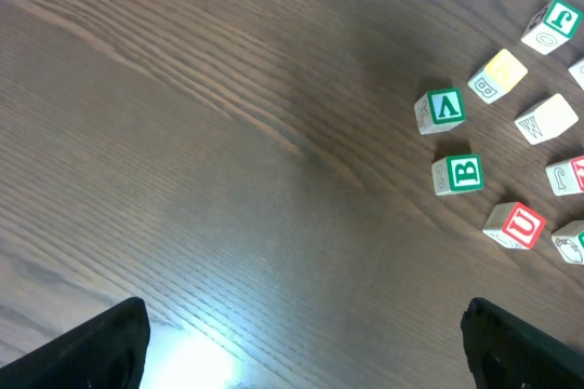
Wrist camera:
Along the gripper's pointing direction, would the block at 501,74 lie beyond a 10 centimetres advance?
yes
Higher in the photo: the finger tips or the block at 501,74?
the block at 501,74
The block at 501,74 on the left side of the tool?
no
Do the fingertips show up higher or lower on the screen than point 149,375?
higher
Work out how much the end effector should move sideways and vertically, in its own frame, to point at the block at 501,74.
right by 17.5 centimetres and up by 3.3 centimetres
